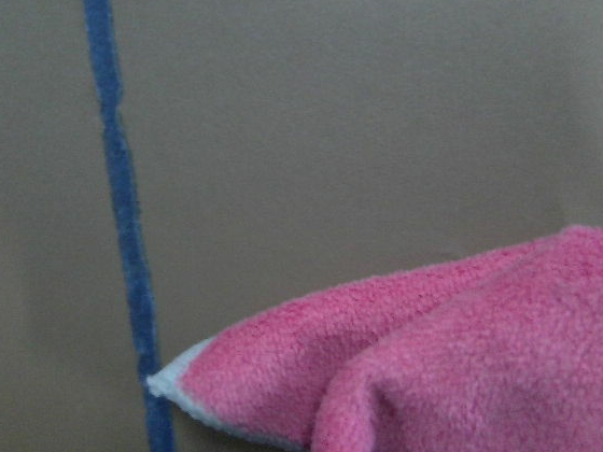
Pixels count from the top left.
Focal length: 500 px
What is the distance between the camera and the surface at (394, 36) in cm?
15.5

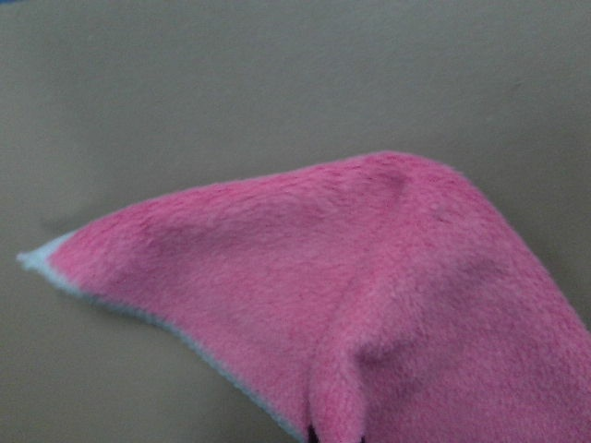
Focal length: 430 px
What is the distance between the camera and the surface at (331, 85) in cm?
16.2

